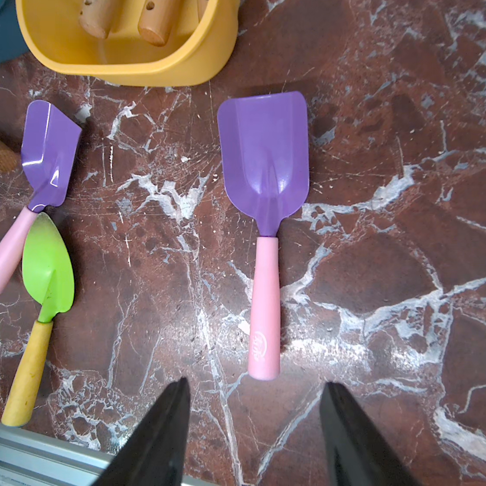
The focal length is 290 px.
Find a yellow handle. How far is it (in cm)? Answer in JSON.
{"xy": [30, 369], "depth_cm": 30.8}
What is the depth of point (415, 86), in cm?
20.6
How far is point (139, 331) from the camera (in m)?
0.293
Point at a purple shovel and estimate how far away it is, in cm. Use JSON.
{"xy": [50, 132], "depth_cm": 28.5}
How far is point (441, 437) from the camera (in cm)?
22.1
